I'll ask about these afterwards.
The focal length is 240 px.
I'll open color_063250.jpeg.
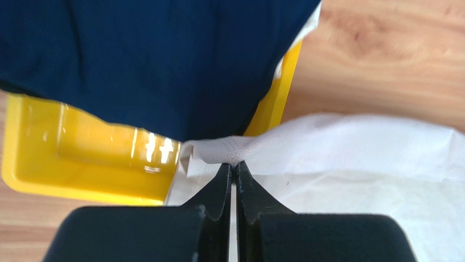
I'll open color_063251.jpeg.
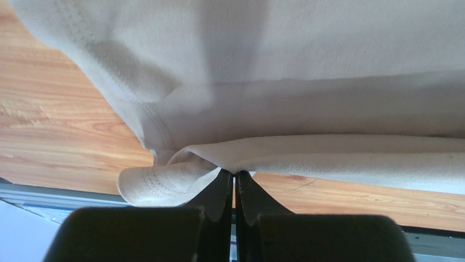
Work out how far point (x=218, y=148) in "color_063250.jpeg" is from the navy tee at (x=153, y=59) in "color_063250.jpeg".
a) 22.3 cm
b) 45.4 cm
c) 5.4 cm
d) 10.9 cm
d) 10.9 cm
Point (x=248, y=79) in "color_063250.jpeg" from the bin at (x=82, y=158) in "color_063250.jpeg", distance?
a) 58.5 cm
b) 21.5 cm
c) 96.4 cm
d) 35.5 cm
b) 21.5 cm
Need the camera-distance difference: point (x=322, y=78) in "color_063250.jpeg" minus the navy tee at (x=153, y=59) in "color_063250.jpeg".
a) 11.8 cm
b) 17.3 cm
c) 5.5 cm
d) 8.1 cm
a) 11.8 cm
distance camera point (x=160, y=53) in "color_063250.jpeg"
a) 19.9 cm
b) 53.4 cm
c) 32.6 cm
a) 19.9 cm
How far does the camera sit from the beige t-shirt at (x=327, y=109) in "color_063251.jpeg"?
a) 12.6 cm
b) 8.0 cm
a) 12.6 cm
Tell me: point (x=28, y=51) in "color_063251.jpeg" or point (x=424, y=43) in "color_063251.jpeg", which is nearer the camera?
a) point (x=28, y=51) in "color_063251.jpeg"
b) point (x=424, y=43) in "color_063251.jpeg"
b) point (x=424, y=43) in "color_063251.jpeg"
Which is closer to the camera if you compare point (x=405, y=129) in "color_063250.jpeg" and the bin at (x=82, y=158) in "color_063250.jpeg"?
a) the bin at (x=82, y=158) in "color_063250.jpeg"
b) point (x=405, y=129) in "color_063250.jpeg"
a) the bin at (x=82, y=158) in "color_063250.jpeg"
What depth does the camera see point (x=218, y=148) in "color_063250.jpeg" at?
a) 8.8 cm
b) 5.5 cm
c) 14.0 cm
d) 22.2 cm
c) 14.0 cm
